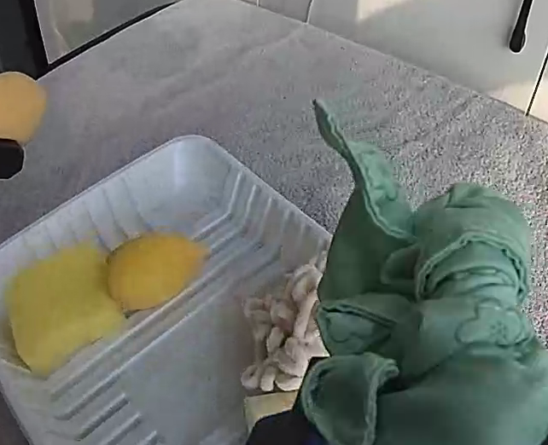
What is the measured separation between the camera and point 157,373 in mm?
273

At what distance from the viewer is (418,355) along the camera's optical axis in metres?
0.084

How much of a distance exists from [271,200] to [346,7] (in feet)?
1.187

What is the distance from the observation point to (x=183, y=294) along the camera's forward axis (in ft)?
1.008

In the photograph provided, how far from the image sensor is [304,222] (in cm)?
30.2

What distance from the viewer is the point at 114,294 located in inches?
10.97

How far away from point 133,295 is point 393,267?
0.203m

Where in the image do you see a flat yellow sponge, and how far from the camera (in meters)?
(59,305), 0.275 meters

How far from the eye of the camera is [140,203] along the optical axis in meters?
0.342

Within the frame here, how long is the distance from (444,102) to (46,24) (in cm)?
106.6

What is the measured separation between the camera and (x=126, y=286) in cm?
27.7

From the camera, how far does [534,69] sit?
0.464 meters

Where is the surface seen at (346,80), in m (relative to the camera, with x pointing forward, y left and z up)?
(0.454, -0.061, 0.127)

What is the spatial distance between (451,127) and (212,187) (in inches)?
7.87

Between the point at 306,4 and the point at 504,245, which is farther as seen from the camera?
the point at 306,4

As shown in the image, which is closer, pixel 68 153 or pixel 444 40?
pixel 68 153

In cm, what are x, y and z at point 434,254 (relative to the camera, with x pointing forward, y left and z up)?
(9.4, -3.0, -0.6)

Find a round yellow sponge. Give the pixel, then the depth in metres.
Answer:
[154,268], 0.280 metres

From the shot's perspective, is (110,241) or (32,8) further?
(32,8)

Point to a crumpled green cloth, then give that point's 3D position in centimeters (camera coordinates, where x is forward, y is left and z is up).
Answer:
(448,332), at (8.3, -2.9, -1.8)
